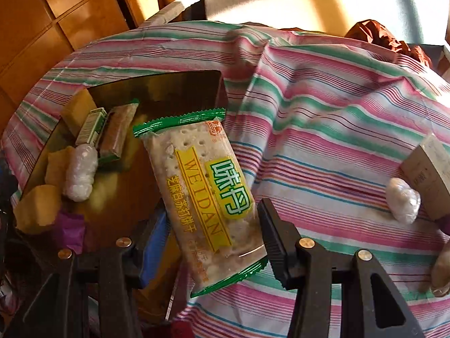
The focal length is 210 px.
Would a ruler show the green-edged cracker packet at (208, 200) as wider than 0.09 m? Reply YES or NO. NO
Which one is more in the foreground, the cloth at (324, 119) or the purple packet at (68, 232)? The purple packet sits closer.
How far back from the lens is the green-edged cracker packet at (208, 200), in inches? Its depth is about 4.1 in.
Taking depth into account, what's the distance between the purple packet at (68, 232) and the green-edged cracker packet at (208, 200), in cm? Estimated: 19.6 cm.
